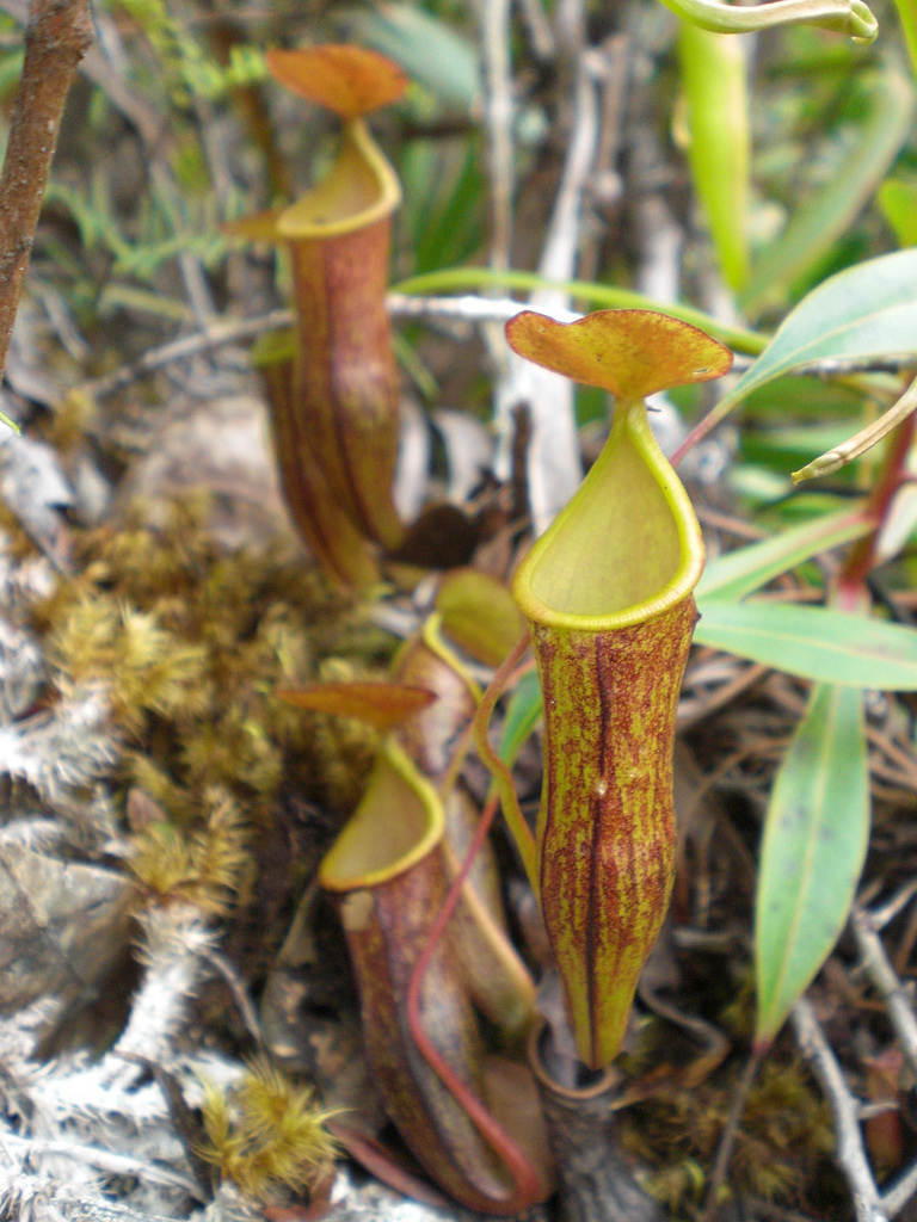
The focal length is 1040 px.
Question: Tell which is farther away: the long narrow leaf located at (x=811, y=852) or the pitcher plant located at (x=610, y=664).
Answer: the long narrow leaf

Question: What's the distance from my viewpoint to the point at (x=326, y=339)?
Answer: 27.8cm

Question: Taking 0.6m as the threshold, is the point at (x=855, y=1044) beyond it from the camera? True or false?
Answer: false

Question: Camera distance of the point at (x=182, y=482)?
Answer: 32.8cm

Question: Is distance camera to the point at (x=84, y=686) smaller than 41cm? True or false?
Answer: true

